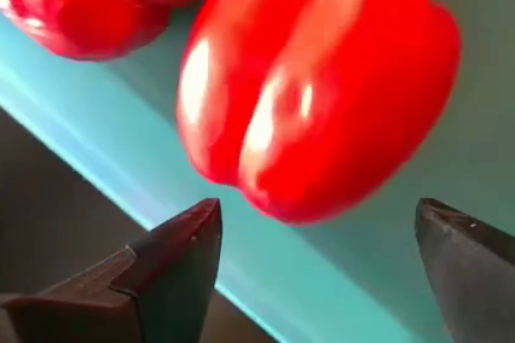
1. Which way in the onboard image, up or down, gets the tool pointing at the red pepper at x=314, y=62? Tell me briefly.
In the gripper's camera frame, the direction toward the red pepper at x=314, y=62 is up.
